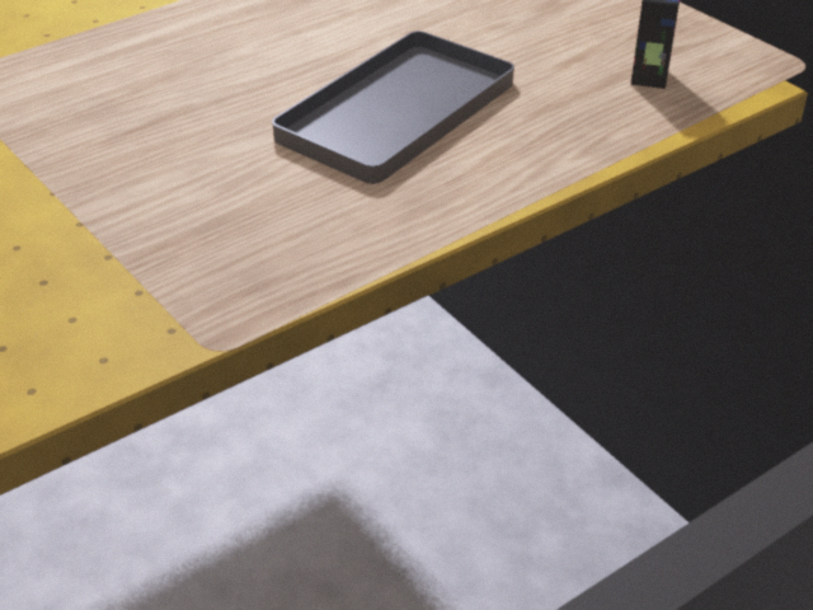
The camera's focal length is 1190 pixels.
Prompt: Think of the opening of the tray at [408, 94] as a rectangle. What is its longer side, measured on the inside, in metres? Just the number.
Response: 0.180

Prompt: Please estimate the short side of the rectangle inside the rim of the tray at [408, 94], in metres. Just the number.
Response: 0.098

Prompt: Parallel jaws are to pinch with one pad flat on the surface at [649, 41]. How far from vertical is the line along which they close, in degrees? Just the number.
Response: 90

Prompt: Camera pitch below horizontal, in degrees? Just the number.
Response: 40

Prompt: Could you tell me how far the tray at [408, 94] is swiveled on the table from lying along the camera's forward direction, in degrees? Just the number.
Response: 37

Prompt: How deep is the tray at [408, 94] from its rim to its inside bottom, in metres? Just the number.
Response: 0.014

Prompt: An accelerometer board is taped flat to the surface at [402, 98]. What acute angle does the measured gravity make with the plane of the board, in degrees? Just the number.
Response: 90

